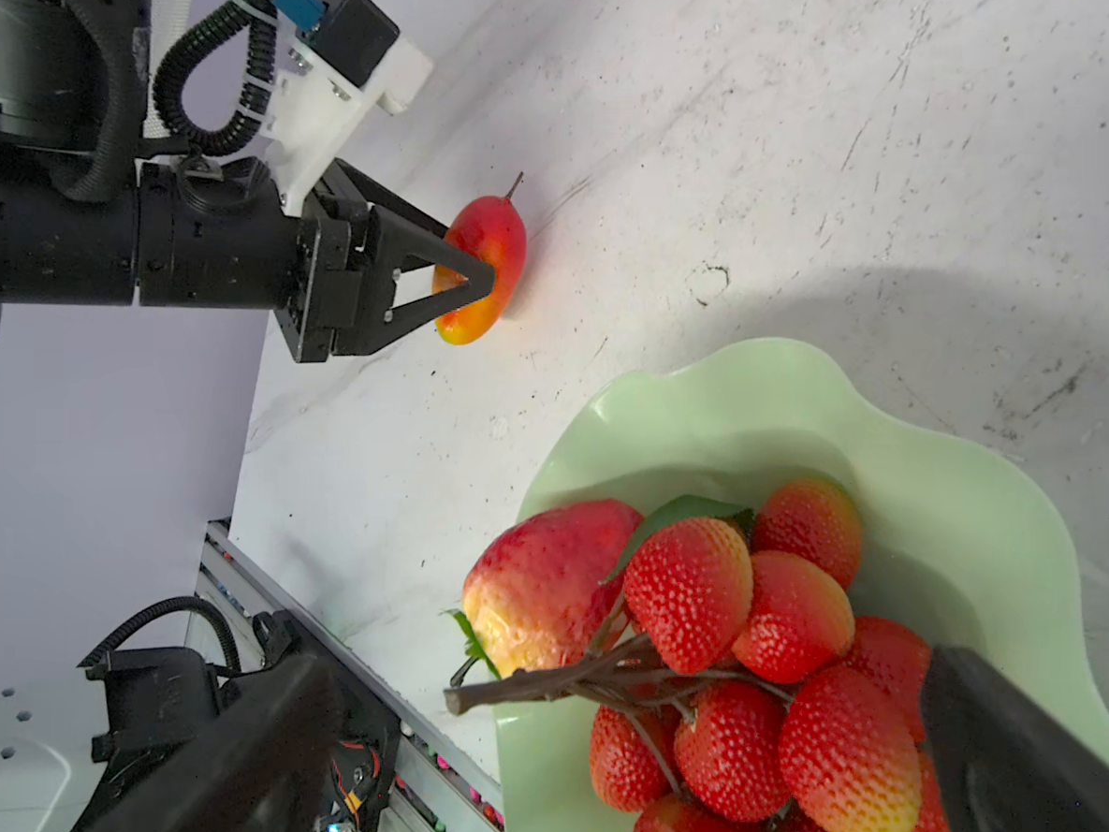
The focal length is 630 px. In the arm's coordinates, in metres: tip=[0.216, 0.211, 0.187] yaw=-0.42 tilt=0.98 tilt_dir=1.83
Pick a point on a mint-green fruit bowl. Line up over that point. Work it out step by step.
Mint-green fruit bowl: pixel (949, 479)
Going straight down, the gripper lands at: (937, 575)
Error right in the picture ≈ 0.018 m
Error up in the picture ≈ 0.028 m
Picture right, in the arm's axes = (cos(yaw), sin(yaw)) = (cos(-0.42), sin(-0.42)) = (0.913, -0.408)
Picture up, in the arm's axes = (-sin(yaw), cos(yaw)) = (0.408, 0.913)
Move = error right · picture right + error up · picture up = 0.018 · (0.913, -0.408) + 0.028 · (0.408, 0.913) = (0.028, 0.018) m
Target = tip + move = (0.216, 0.211) + (0.028, 0.018) = (0.244, 0.229) m
Distance to move = √(0.028² + 0.018²) = 0.033 m
Already lined up (within 0.02 m)? 0.033 ≥ 0.02, so no
